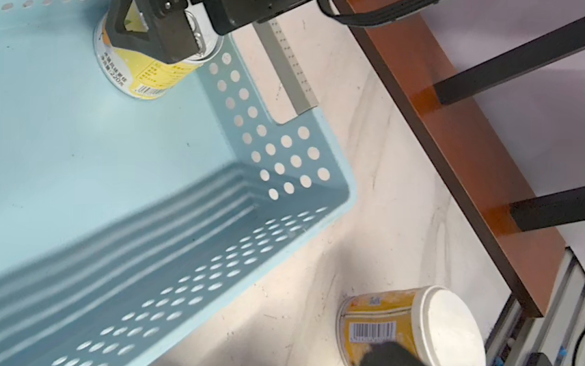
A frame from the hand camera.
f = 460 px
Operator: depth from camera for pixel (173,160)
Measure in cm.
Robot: 33.7 centimetres
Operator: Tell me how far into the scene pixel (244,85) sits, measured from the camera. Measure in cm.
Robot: 35.4 centimetres
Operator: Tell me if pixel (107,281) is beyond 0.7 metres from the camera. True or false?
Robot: false
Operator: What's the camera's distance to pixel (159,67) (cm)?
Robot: 29.5 centimetres
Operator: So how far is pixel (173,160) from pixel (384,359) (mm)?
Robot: 254 millimetres
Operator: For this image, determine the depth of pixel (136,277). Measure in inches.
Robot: 11.5 inches
